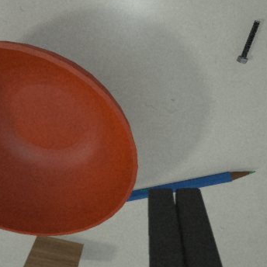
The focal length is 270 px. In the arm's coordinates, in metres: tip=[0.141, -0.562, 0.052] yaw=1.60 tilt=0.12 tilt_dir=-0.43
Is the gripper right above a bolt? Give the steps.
Bolt: pixel (248, 43)
Spot straight below the gripper: (166, 81)
Error right in the picture ~ 0.053 m
Error up in the picture ~ 0.029 m
Picture right, in the arm's axes = (cos(yaw), sin(yaw)) = (cos(1.60), sin(1.60)) = (-0.029, 1.000)
Picture up, in the arm's axes = (-sin(yaw), cos(yaw)) = (-1.000, -0.029)
Move = error right * picture right + error up * picture up = 0.053 * (-0.029, 1.000) + 0.029 * (-1.000, -0.029) = (-0.031, 0.052) m
Goal = tip + move = (0.141, -0.562) + (-0.031, 0.052) = (0.110, -0.510) m
Length of the move = sqrt((-0.031)**2 + 0.052**2) = 0.061 m
Lined up (within 0.02 m)? 0.061 >= 0.02, so no
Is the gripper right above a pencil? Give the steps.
Pencil: pixel (192, 183)
Spot straight below the gripper: (166, 81)
Error right in the picture ~ 0.025 m
Error up in the picture ~ -0.092 m
Picture right, in the arm's axes = (cos(yaw), sin(yaw)) = (cos(1.60), sin(1.60)) = (-0.029, 1.000)
Picture up, in the arm's axes = (-sin(yaw), cos(yaw)) = (-1.000, -0.029)
Move = error right * picture right + error up * picture up = 0.025 * (-0.029, 1.000) + (-0.092) * (-1.000, -0.029) = (0.091, 0.028) m
Goal = tip + move = (0.141, -0.562) + (0.091, 0.028) = (0.232, -0.534) m
Length of the move = sqrt(0.091**2 + 0.028**2) = 0.095 m
Lined up (within 0.02 m)? 0.095 >= 0.02, so no
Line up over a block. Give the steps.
Block: pixel (51, 266)
Spot straight below the gripper: (166, 81)
Error right in the picture ~ -0.107 m
Error up in the picture ~ -0.183 m
Picture right, in the arm's axes = (cos(yaw), sin(yaw)) = (cos(1.60), sin(1.60)) = (-0.029, 1.000)
Picture up, in the arm's axes = (-sin(yaw), cos(yaw)) = (-1.000, -0.029)
Move = error right * picture right + error up * picture up = -0.107 * (-0.029, 1.000) + (-0.183) * (-1.000, -0.029) = (0.186, -0.102) m
Goal = tip + move = (0.141, -0.562) + (0.186, -0.102) = (0.327, -0.664) m
Length of the move = sqrt(0.186**2 + (-0.102)**2) = 0.212 m
Already lined up (within 0.02 m)? 0.212 >= 0.02, so no
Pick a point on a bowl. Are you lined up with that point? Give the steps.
Bowl: pixel (17, 137)
Spot straight below the gripper: (166, 81)
Error right in the picture ~ -0.120 m
Error up in the picture ~ -0.049 m
Picture right, in the arm's axes = (cos(yaw), sin(yaw)) = (cos(1.60), sin(1.60)) = (-0.029, 1.000)
Picture up, in the arm's axes = (-sin(yaw), cos(yaw)) = (-1.000, -0.029)
Move = error right * picture right + error up * picture up = -0.120 * (-0.029, 1.000) + (-0.049) * (-1.000, -0.029) = (0.052, -0.119) m
Goal = tip + move = (0.141, -0.562) + (0.052, -0.119) = (0.193, -0.681) m
Length of the move = sqrt(0.052**2 + (-0.119)**2) = 0.130 m
Lined up (within 0.02 m)? 0.130 >= 0.02, so no
